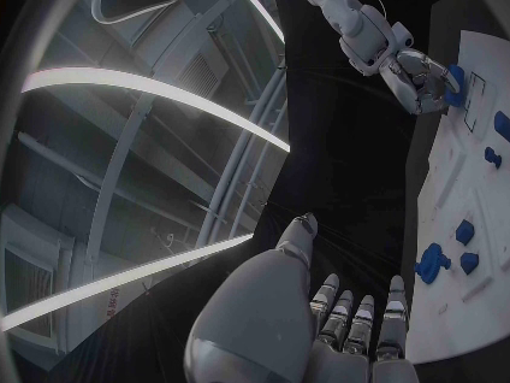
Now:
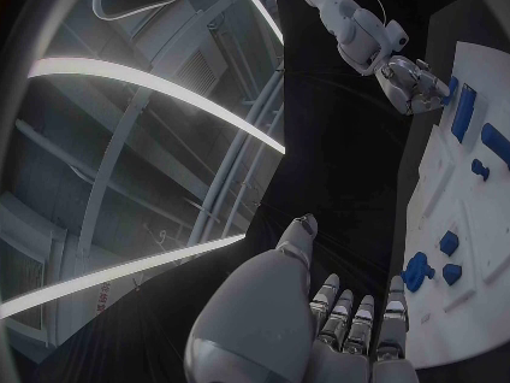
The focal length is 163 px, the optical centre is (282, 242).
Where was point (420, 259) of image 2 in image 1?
[434, 250]
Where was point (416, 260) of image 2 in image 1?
[431, 251]
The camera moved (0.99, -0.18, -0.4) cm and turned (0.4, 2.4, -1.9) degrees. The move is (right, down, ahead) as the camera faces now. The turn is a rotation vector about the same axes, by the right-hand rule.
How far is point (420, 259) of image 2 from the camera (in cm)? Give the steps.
In image 1: (434, 250)
Lens distortion: too large to triangulate
Estimated depth ≈ 17.0 cm
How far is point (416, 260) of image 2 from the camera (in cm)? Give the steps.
In image 1: (431, 251)
Lens distortion: too large to triangulate
Estimated depth ≈ 17.7 cm
